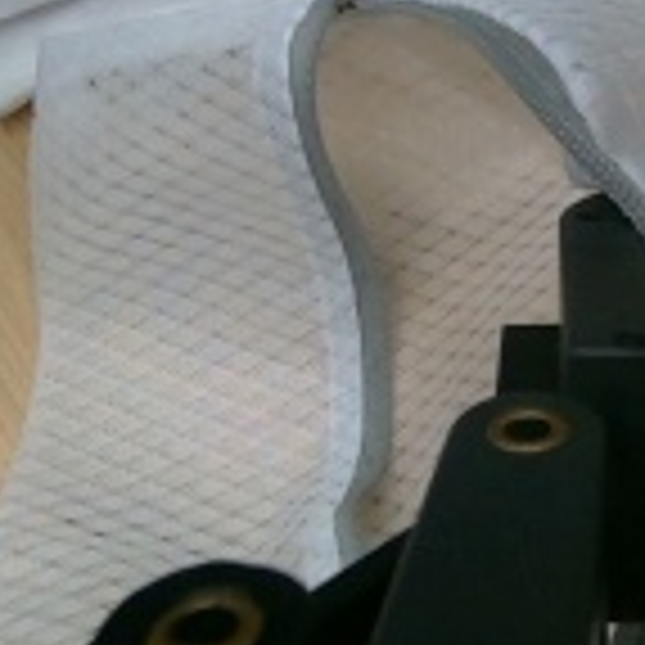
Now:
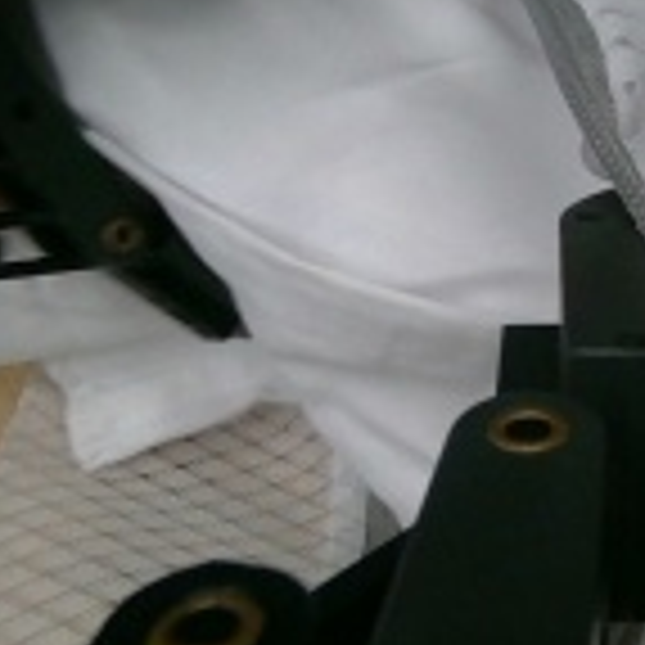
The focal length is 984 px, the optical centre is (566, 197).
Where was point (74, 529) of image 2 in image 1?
out of view
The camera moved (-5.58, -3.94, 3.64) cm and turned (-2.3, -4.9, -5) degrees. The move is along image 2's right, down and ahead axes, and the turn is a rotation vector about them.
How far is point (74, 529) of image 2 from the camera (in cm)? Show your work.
Match in image 1: out of view, so can't triangulate
Depth by eye ≈ 20.7 cm
